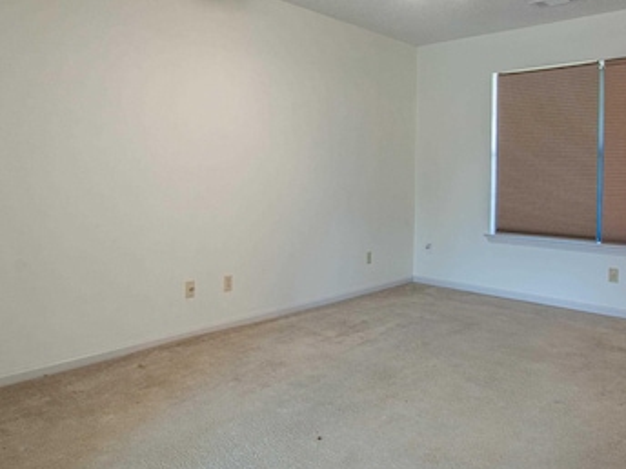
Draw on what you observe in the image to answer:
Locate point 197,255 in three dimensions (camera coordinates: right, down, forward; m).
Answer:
(-0.80, 0.13, 3.57)

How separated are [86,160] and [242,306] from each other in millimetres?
1575

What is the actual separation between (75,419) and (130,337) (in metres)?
0.87

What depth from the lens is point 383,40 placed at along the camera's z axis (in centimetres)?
487

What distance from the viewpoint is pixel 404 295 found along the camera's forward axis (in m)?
4.89

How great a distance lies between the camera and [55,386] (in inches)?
109

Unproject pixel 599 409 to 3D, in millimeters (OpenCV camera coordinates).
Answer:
(1384, 832, 2615)

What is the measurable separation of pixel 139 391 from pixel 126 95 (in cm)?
171

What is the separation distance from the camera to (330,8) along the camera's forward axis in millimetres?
4032

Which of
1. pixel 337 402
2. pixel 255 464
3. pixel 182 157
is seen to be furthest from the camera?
pixel 182 157

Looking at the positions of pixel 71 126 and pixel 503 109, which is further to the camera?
pixel 503 109

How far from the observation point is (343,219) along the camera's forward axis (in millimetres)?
4632

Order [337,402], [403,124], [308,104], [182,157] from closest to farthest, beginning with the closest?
1. [337,402]
2. [182,157]
3. [308,104]
4. [403,124]

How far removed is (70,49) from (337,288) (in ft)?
9.42

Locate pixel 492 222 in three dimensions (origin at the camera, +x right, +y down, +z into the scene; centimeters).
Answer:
(170, -14, 493)

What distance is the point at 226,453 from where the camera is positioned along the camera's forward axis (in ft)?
7.17

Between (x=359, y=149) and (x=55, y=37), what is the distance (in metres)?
2.74

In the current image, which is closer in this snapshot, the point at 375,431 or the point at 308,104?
the point at 375,431

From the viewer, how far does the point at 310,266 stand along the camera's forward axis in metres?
4.38

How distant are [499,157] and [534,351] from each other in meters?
2.09

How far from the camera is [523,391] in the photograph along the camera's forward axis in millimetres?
2808

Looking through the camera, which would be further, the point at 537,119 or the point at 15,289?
the point at 537,119

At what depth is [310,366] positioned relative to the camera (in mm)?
3116
